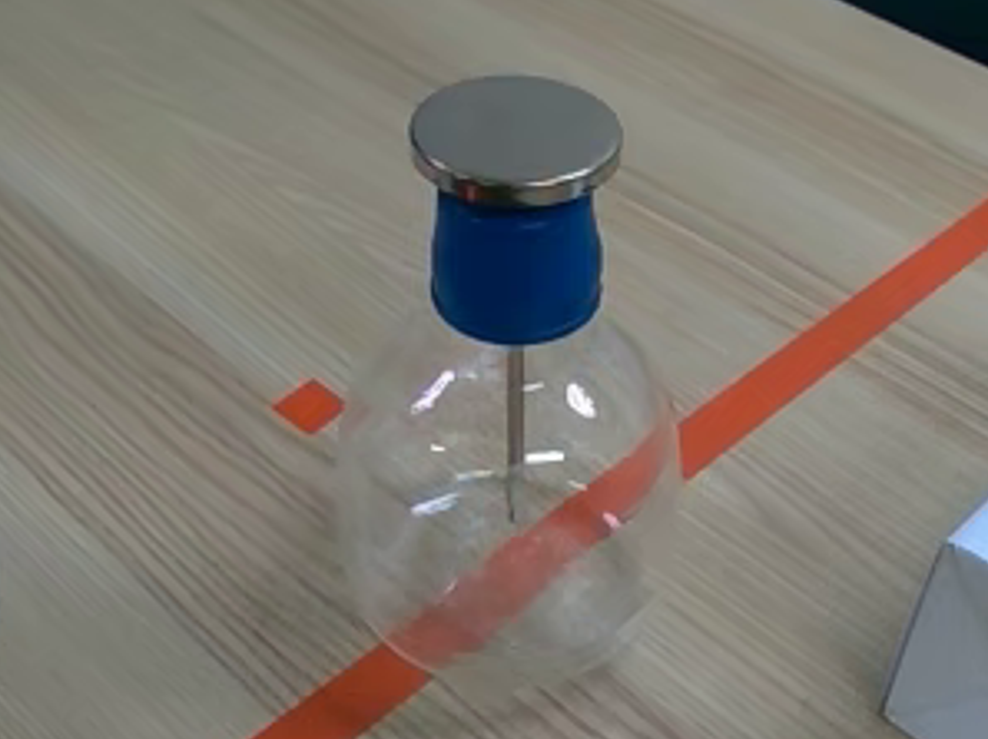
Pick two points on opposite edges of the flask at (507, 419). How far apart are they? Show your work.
Physical size ≈ 16.2 cm
Edges: (507, 77), (507, 690)
Size in pixels = 690 − 77 = 613 px
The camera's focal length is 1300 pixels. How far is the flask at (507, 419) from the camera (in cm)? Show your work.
Distance from the camera = focal length × physical size ÷ size in pixels = 1300 × 16.2 ÷ 613 = 34.4 cm
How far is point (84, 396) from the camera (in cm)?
43.9
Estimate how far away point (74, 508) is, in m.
0.41
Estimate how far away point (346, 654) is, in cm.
37.7
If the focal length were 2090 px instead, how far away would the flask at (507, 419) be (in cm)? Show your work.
Distance from the camera = focal length × physical size ÷ size in pixels = 2090 × 16.2 ÷ 613 = 55.2 cm
